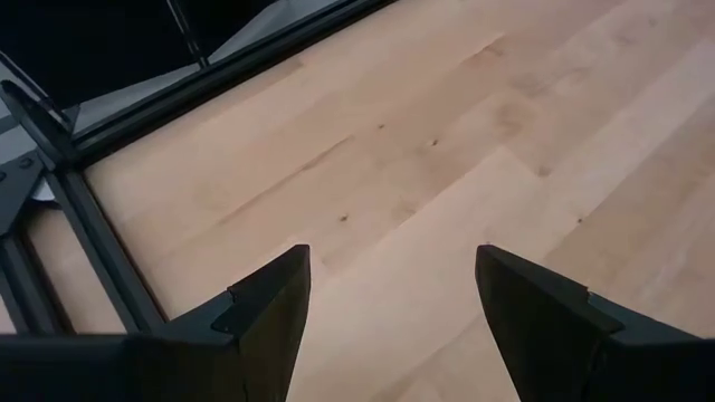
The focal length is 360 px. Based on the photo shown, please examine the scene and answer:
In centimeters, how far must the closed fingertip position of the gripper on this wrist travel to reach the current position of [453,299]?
18.7

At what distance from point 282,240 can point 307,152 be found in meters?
0.086

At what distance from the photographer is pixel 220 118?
13.45 inches

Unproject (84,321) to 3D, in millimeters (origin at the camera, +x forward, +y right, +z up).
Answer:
(263, -203, -86)

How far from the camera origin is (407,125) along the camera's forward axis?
0.344 m

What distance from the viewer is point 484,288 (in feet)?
0.332

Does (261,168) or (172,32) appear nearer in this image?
(261,168)

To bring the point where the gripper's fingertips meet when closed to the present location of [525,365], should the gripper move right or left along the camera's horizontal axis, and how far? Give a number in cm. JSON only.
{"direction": "right", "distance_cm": 2.7}

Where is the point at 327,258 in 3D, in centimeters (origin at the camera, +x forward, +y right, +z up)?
(28.8, -2.6, -4.3)

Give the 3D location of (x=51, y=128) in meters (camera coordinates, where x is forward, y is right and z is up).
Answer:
(0.296, -0.255, 0.063)

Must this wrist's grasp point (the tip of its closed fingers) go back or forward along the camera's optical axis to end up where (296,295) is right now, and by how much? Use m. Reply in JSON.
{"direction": "back", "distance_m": 0.022}

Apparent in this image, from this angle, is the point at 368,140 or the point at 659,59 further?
the point at 659,59

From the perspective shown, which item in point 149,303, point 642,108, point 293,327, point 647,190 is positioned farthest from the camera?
point 642,108

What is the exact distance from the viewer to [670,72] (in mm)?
385

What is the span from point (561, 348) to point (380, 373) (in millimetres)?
209

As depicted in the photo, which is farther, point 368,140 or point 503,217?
point 368,140

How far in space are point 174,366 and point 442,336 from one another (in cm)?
25.2

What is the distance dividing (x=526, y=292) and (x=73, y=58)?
1.494m

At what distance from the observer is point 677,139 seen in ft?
1.142

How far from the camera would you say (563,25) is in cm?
40.9

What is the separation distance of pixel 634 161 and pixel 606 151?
26mm

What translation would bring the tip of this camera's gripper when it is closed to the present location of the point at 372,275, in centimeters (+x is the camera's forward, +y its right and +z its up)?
(17.4, -0.1, -3.6)

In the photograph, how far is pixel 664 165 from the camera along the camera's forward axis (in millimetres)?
335

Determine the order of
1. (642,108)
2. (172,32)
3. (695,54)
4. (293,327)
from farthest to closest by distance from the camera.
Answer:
(172,32) > (695,54) > (642,108) > (293,327)

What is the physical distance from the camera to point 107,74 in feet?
4.024

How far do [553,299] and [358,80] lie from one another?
330 millimetres

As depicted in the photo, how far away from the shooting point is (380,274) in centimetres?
28.4
